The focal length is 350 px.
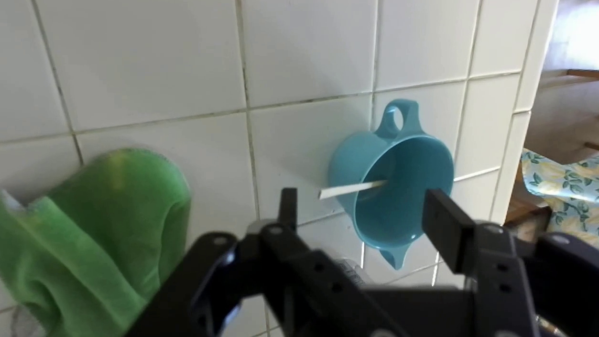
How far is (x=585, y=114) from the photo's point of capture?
7.323 feet

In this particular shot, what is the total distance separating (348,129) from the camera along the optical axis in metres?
0.301

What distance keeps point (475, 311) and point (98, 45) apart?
0.741ft

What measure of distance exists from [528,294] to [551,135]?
2.566 m

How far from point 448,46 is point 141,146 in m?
0.270

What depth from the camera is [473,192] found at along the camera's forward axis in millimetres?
410

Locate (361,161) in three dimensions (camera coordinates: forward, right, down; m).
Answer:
(0.260, 0.046, -0.005)

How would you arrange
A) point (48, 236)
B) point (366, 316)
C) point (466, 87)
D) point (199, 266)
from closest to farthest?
point (366, 316) → point (199, 266) → point (48, 236) → point (466, 87)

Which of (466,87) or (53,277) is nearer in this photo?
(53,277)

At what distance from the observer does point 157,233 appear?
0.244m

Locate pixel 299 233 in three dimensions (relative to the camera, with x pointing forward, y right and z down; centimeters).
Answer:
(32.0, 0.0, 5.9)

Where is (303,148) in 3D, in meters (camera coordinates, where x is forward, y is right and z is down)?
(0.289, 0.004, -0.016)

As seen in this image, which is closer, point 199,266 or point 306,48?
point 199,266

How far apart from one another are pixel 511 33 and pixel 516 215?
1422 mm

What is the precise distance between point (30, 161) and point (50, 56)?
0.064 m

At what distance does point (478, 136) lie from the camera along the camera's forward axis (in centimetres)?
37.8

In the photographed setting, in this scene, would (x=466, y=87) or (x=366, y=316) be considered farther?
(x=466, y=87)

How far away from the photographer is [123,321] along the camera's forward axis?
236 mm

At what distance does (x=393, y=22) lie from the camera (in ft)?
0.925

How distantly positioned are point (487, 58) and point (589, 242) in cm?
141.2

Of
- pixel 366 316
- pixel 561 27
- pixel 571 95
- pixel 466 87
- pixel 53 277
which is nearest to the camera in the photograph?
pixel 366 316

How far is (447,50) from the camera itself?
31.6 centimetres

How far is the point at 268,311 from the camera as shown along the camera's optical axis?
0.337m
